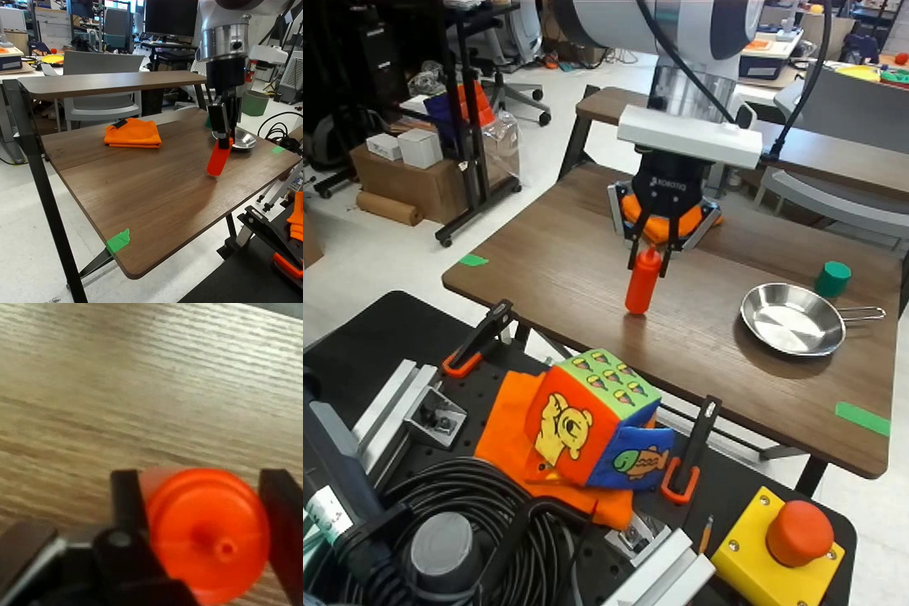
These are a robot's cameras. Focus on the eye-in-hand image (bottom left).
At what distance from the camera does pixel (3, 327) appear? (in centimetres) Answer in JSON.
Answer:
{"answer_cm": 25.7}
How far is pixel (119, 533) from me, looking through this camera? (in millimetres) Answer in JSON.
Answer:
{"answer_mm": 128}
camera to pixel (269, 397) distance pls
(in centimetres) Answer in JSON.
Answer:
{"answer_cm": 27.6}
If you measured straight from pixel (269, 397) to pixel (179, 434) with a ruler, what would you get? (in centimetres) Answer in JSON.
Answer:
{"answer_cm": 4.3}
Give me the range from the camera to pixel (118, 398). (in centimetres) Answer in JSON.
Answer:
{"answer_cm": 26.5}
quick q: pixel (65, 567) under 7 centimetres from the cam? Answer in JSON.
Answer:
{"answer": false}
